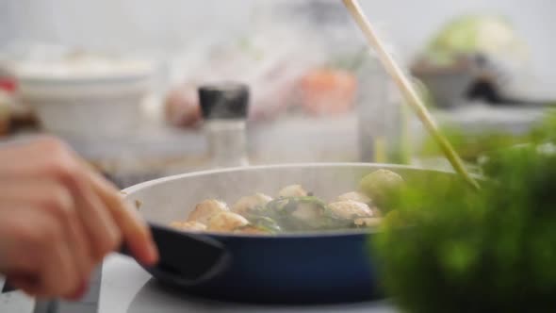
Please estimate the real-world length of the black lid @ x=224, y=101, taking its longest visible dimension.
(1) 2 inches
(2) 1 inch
1
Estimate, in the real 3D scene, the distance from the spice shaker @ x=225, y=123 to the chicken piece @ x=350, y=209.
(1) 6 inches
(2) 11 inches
2
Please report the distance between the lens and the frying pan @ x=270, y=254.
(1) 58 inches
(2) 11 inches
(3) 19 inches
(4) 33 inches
4
